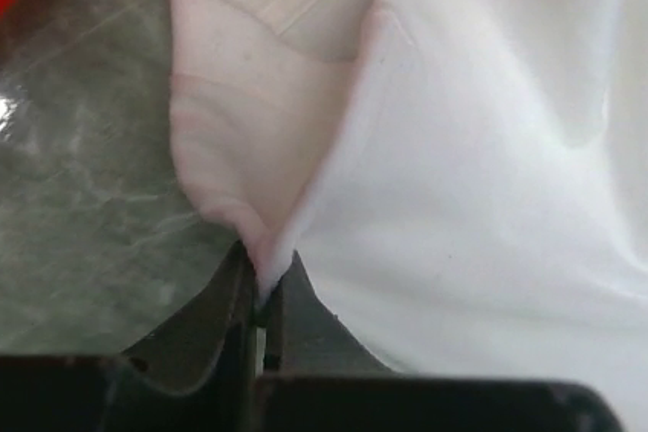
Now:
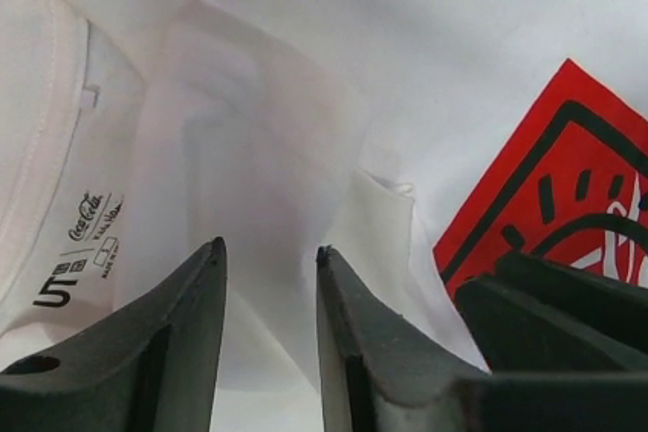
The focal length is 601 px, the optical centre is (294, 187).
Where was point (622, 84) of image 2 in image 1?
out of view
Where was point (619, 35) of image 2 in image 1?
out of view
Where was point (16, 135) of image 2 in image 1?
out of view
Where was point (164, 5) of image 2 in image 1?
out of view
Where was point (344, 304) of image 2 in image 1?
on the gripper
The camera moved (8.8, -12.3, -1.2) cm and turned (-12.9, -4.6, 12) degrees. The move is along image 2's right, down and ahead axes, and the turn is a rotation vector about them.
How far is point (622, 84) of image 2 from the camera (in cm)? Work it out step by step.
In image 1: out of view, so can't triangulate
Depth ≈ 22.3 cm
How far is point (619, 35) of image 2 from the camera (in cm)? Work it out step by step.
In image 1: out of view, so can't triangulate
Depth ≈ 21.3 cm
